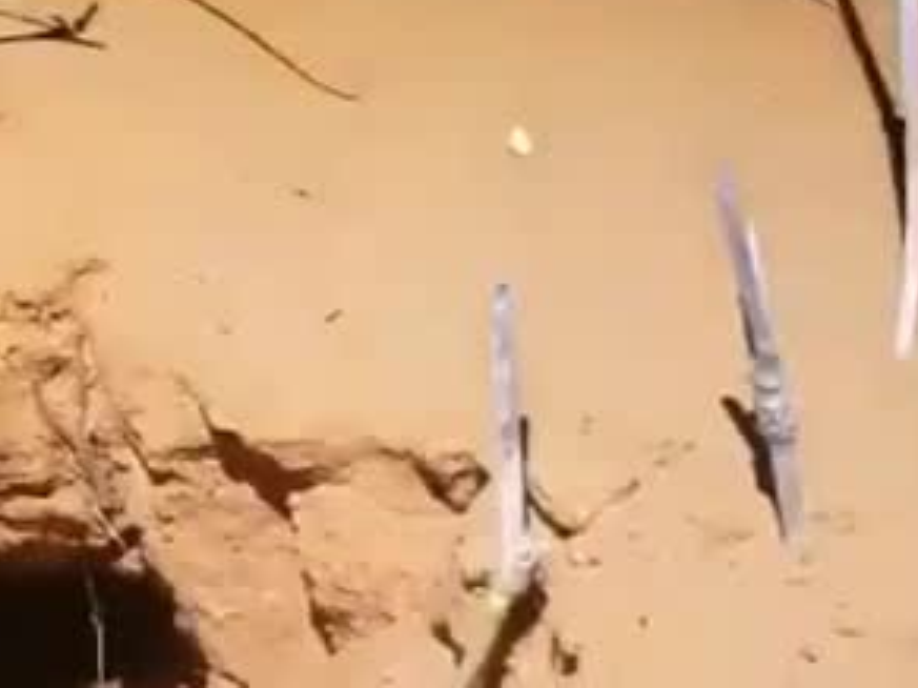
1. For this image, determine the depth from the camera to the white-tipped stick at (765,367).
Looks like 1.261m.
